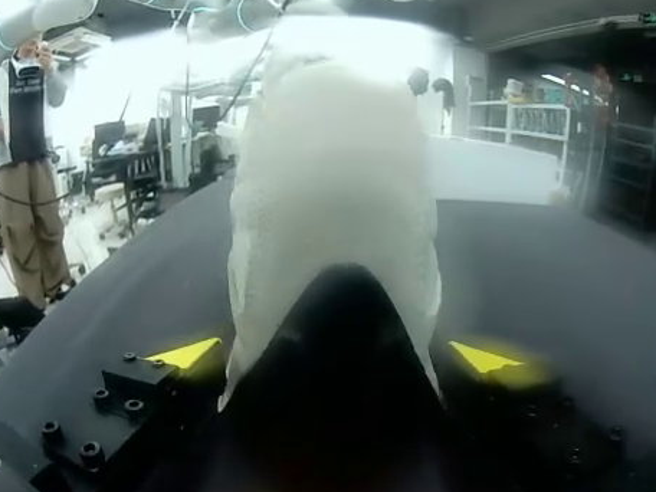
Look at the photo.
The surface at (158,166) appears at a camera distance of 1.99 m.
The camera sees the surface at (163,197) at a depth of 1.87 m.
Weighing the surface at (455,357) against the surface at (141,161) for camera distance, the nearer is the surface at (455,357).
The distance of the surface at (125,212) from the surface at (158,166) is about 1.28 m.
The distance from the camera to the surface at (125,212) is 2.81 m.
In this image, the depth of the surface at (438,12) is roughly 3.76 m.
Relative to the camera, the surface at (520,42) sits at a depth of 3.23 m.
